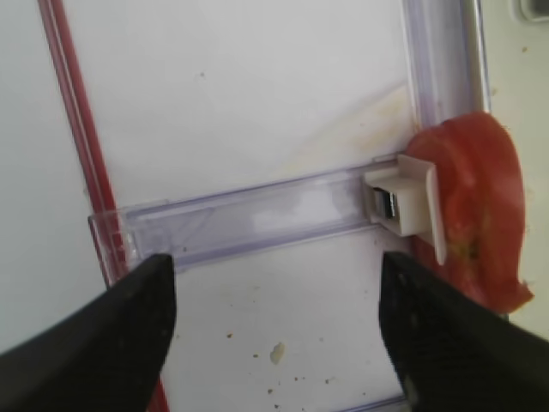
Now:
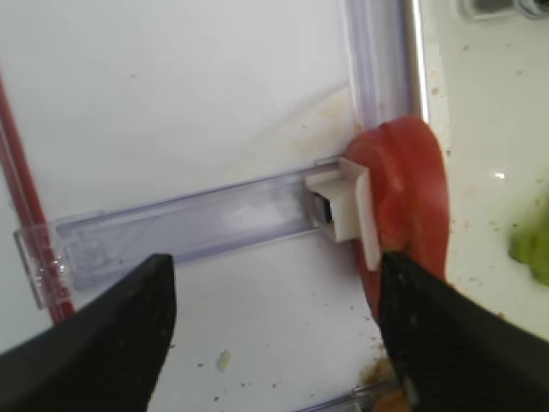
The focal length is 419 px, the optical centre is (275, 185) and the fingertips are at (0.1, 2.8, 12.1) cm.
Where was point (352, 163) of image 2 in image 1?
[414, 159]
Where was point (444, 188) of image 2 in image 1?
[519, 182]
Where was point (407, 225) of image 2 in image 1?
[476, 220]
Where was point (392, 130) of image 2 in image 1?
[457, 125]
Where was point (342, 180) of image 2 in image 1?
[401, 177]
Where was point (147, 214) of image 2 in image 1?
[208, 204]
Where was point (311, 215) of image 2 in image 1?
[369, 210]
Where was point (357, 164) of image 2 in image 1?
[420, 160]
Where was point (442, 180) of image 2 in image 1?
[516, 174]
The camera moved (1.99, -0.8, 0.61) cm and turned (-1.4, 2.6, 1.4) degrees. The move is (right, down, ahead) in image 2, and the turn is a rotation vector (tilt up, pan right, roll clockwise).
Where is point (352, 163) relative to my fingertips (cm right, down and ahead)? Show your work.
Same point in image 1: (414, 159)
Lens distortion: small
Without the rotation = (414, 159) rotated by (1.4, -2.6, -1.4) degrees = (393, 146)
Disparity in x = 393 - 352 = 41 px
Pixels from centre = 393 - 275 = 118 px
Depth = (focal length * move right - pixels from centre * move ahead) / disparity = (419 * 1.99 - 118 * 0.61) / 41 = (833.81 - 71.98) / 41 = 761.83 / 41 = 18.6 cm
Right of the camera = (x - centre x) * depth / focal length = (352 - 275) * 18.6 / 419 = 3.4 cm
Down from the camera = (y - centre y) * depth / focal length = (163 - 185) * 18.6 / 419 = -1.0 cm
Offset = (right, down, depth) - fingertips = (3.4, -1.0, 18.6) - (0.1, 2.8, 12.1) = (3.3, -3.8, 6.5) cm
Is that point where the fingertips would close? no
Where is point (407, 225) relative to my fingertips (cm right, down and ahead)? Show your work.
Same point in image 1: (476, 220)
Lens distortion: small
Without the rotation = (476, 220) rotated by (1.4, -2.6, -1.4) degrees = (453, 205)
Disparity in x = 453 - 407 = 46 px
Pixels from centre = 453 - 275 = 178 px
Depth = (focal length * move right - pixels from centre * move ahead) / disparity = (419 * 1.99 - 178 * 0.61) / 46 = (833.81 - 108.58) / 46 = 725.23 / 46 = 15.8 cm
Right of the camera = (x - centre x) * depth / focal length = (407 - 275) * 15.8 / 419 = 5.0 cm
Down from the camera = (y - centre y) * depth / focal length = (225 - 185) * 15.8 / 419 = 1.5 cm
Offset = (right, down, depth) - fingertips = (5.0, 1.5, 15.8) - (0.1, 2.8, 12.1) = (4.9, -1.3, 3.7) cm
Is that point where the fingertips would close? no
